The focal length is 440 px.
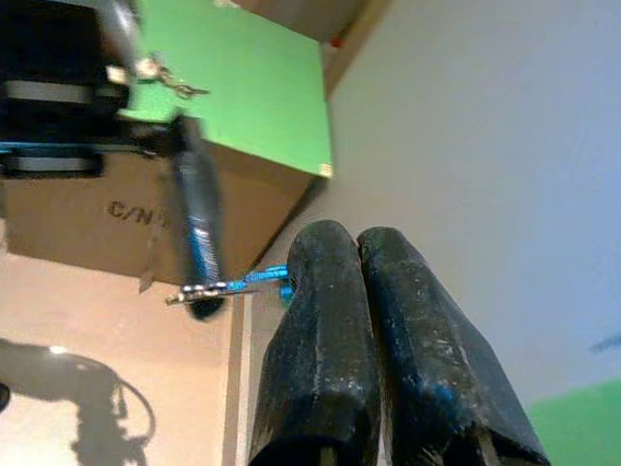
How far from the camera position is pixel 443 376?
58 mm

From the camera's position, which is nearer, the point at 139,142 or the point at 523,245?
the point at 139,142

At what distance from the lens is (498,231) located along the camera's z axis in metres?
0.382

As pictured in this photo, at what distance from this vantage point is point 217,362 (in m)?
0.968

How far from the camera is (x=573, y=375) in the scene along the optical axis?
0.283 m

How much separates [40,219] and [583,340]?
2.864ft

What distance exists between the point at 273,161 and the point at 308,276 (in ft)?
2.169

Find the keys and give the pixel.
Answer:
(234, 284)

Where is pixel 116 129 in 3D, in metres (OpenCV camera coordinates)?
(-0.078, -0.042, 0.177)

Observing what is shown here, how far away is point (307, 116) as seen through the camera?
0.805 meters

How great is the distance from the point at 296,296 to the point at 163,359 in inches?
36.86

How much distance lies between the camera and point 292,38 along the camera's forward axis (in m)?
0.910

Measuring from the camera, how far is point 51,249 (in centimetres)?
89.8

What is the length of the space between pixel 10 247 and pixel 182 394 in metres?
0.454

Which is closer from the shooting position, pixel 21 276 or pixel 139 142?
pixel 139 142

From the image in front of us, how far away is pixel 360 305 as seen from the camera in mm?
69

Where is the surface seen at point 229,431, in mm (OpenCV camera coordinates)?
(-161, 393, 881)

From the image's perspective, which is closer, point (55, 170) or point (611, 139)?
point (55, 170)
